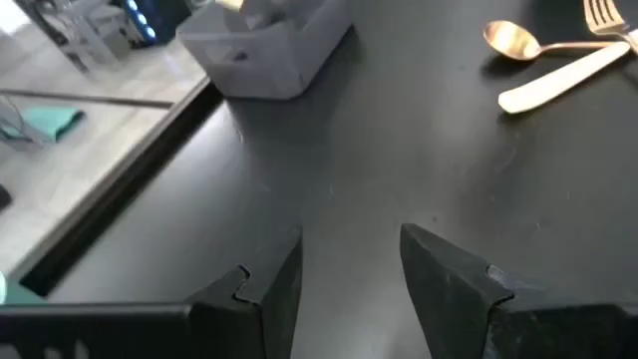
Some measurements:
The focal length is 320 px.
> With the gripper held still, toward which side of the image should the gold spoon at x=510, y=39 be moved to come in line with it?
Left.
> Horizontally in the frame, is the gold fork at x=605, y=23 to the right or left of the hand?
Right.
